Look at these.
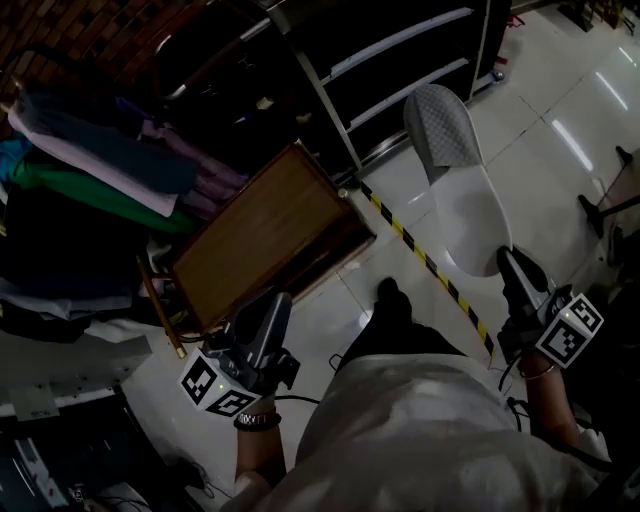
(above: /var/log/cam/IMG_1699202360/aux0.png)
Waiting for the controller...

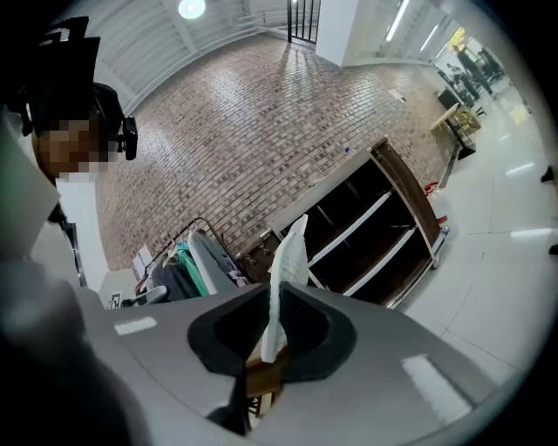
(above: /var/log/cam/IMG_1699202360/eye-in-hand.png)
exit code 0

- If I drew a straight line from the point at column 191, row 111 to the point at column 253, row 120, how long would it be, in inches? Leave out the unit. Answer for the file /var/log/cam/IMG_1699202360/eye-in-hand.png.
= 40.3
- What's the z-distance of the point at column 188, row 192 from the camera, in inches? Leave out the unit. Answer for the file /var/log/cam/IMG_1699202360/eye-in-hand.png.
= 48.7
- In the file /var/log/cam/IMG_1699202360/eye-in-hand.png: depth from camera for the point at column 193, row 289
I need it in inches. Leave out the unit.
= 32.4
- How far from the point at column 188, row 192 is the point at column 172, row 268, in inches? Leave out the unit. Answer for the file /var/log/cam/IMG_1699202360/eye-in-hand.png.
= 31.6
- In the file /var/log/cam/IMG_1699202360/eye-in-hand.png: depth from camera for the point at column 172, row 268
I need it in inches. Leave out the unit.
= 32.4
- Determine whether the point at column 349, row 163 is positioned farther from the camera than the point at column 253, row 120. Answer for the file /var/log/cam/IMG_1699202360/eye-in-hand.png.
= no
